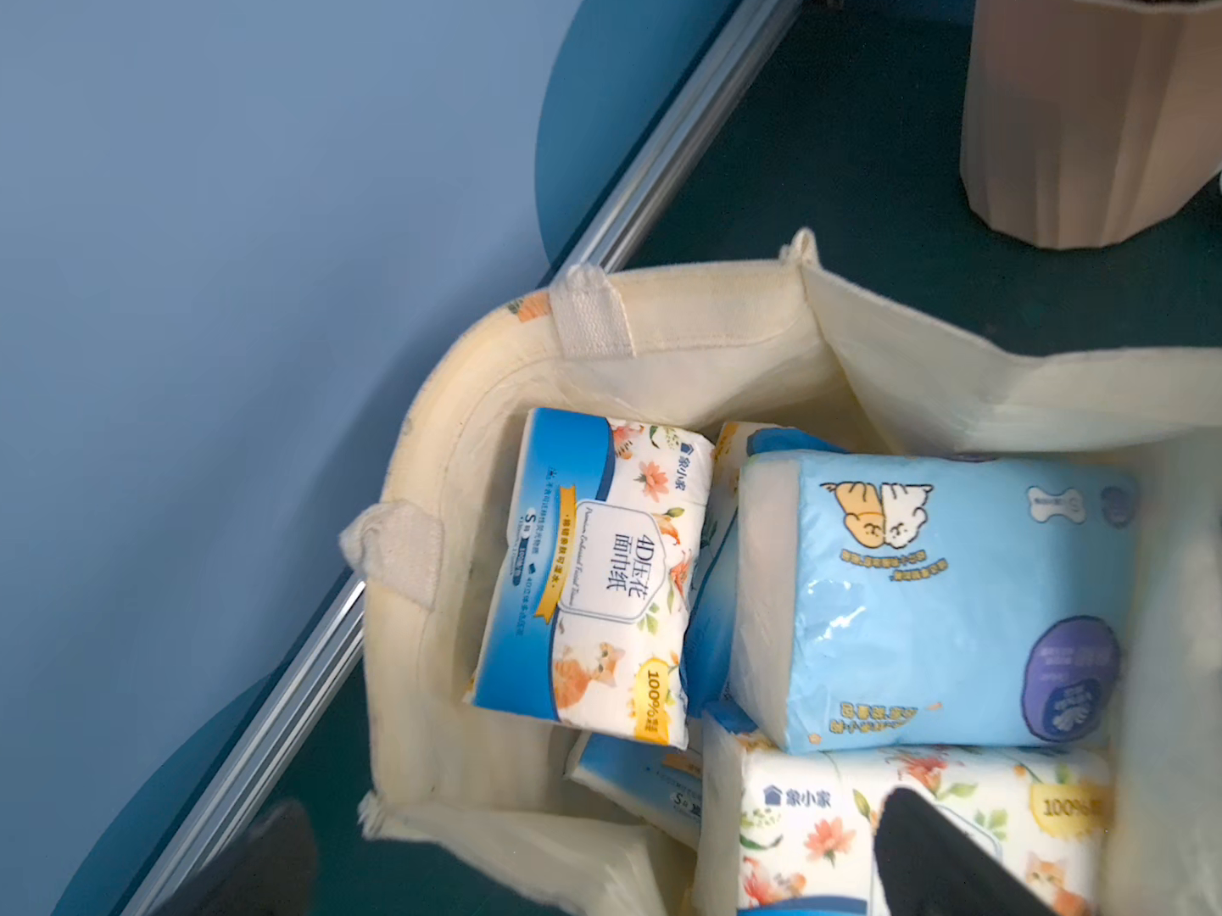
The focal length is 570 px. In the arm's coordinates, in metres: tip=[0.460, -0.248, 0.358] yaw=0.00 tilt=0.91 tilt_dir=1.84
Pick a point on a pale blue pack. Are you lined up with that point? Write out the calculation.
Pale blue pack: pixel (929, 602)
Going straight down, the gripper lands at: (712, 751)
Gap right in the picture ≈ 0.082 m
Gap up in the picture ≈ 0.045 m
Picture right, in the arm's axes = (cos(yaw), sin(yaw)) = (cos(0.00), sin(0.00)) = (1.000, 0.000)
Picture up, in the arm's axes = (-sin(yaw), cos(yaw)) = (0.000, 1.000)
Move = gap right * picture right + gap up * picture up = 0.082 * (1.000, 0.000) + 0.045 * (0.000, 1.000) = (0.082, 0.045) m
Target = tip + move = (0.460, -0.248) + (0.082, 0.045) = (0.542, -0.203) m
Length of the move = sqrt(0.082^2 + 0.045^2) = 0.094 m
Lined up (within 0.02 m)? 0.094 >= 0.02, so no
